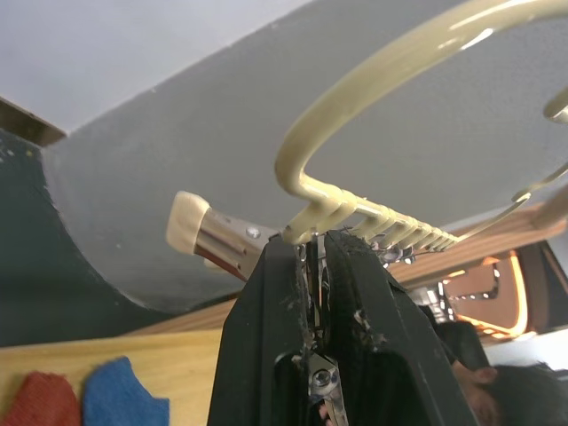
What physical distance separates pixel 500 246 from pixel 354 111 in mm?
461

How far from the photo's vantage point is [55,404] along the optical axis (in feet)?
0.765

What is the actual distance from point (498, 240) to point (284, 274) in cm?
45.6

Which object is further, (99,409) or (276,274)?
(99,409)

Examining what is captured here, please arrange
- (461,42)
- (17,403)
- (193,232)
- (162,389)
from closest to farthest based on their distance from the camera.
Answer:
(461,42)
(193,232)
(17,403)
(162,389)

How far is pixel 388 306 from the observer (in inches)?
2.53

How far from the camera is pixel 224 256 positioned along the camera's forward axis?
10.3cm

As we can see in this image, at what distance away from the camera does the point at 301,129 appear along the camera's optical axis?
62 millimetres

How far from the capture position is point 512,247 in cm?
43.1

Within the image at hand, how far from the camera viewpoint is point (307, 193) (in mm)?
76

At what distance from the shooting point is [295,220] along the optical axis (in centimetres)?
8.6

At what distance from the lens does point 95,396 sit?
262mm

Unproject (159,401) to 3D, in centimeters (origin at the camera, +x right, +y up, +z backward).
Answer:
(-11.0, -17.2, -30.9)

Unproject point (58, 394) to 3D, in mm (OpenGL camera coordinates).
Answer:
(-154, -126, -236)

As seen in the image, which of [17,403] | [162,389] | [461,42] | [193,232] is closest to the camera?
[461,42]

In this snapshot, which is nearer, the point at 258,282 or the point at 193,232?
the point at 258,282

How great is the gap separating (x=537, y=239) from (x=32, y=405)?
1.716ft

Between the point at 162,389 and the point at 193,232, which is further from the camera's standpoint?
the point at 162,389

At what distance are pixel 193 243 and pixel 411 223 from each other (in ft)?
0.255

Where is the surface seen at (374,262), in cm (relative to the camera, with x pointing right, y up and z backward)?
(2.0, -1.1, -7.6)

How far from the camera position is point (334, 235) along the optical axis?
82 millimetres
